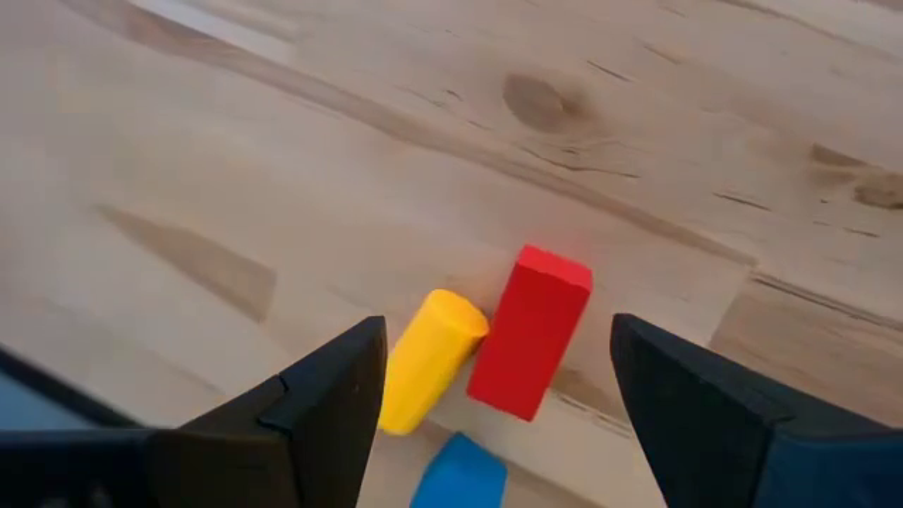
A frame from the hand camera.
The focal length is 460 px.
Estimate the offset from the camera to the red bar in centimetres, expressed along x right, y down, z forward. 2.6, 2.9, 17.3
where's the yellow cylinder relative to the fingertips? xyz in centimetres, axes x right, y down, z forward -2.3, 2.3, 7.7
